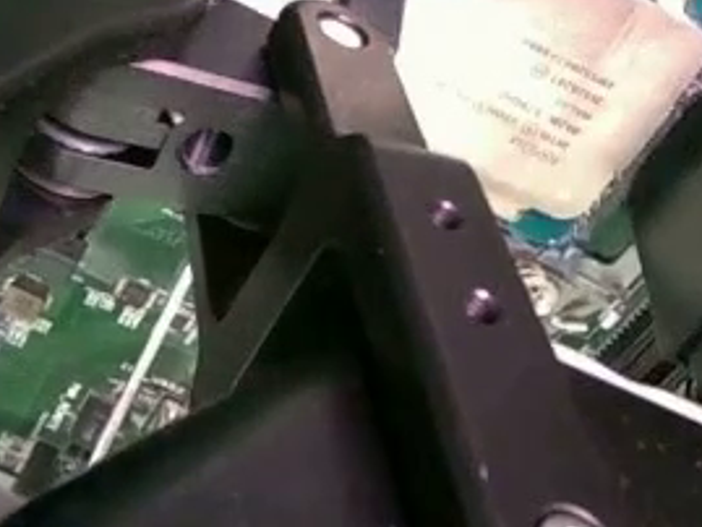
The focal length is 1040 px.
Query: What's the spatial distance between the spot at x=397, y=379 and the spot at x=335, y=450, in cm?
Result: roughly 0.7 cm
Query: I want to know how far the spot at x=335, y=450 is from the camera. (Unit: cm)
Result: Looks like 7.4 cm.
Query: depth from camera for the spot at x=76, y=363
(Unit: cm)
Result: The spot at x=76, y=363 sits about 20.9 cm away.
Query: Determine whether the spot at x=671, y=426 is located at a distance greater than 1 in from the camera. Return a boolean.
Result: True
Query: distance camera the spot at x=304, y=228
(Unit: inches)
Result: I'd estimate 3.8 in.
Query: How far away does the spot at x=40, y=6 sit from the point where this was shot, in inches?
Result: Looks like 3.7 in.
